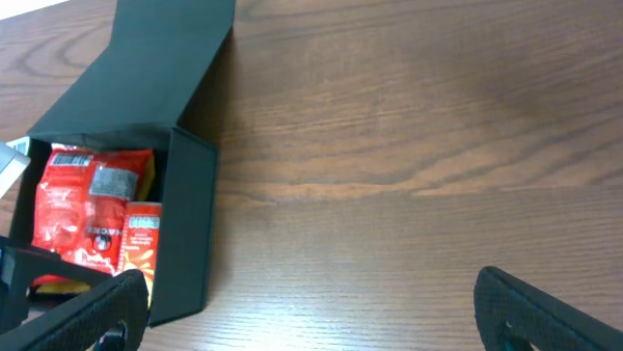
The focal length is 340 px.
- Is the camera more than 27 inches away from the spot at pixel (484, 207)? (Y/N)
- N.
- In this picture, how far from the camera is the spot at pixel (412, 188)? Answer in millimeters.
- About 324 millimeters.
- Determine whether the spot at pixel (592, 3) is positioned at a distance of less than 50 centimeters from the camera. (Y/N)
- Y.
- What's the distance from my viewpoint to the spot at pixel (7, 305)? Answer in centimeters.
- Looks like 19.1 centimeters.
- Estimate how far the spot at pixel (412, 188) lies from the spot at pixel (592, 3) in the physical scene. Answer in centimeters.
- ~24.1 centimeters
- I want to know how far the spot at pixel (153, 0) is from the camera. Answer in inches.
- 18.7 inches, roughly.
